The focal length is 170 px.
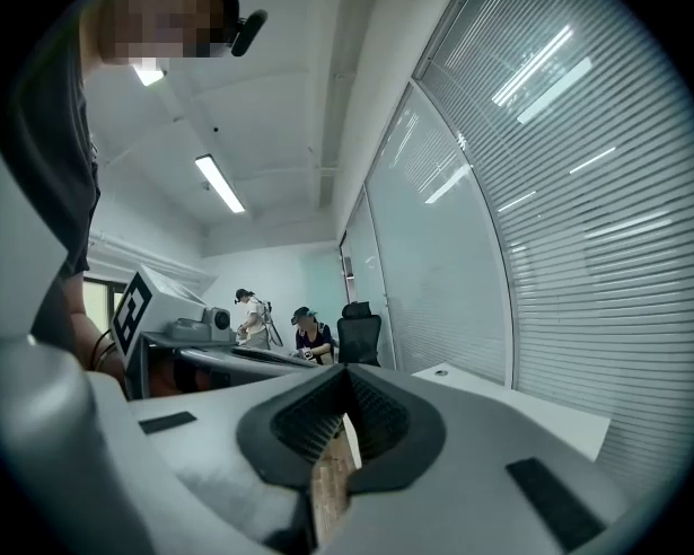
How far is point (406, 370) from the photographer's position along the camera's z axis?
4.032 feet

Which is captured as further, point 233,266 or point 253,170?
point 233,266

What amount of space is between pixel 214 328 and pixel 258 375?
0.286 ft

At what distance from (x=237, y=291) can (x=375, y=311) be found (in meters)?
2.088

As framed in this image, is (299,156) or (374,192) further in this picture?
(299,156)

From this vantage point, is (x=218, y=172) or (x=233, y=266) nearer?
(x=218, y=172)

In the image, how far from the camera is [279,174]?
247.7 cm

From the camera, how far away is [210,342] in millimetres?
127

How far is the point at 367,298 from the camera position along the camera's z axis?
2.000 metres

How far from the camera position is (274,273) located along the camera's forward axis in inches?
125.38

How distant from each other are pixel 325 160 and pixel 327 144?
12.68 inches

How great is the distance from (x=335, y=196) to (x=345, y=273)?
151.3 cm

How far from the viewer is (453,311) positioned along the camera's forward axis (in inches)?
29.20

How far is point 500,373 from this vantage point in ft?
1.542

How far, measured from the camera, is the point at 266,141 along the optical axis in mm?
1834

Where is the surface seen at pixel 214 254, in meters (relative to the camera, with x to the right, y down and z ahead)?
(-2.719, -0.482, 3.036)

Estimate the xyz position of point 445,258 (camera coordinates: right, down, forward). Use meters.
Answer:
(0.479, -0.092, 0.766)

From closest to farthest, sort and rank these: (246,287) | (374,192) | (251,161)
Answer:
(374,192)
(251,161)
(246,287)

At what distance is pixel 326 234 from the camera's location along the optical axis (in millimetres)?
3511

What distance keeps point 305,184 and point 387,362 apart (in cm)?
313.4

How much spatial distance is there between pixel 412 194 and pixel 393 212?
262mm

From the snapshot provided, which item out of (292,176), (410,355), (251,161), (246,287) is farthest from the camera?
(246,287)

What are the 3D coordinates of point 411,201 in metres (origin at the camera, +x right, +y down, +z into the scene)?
(0.393, -0.469, 0.966)
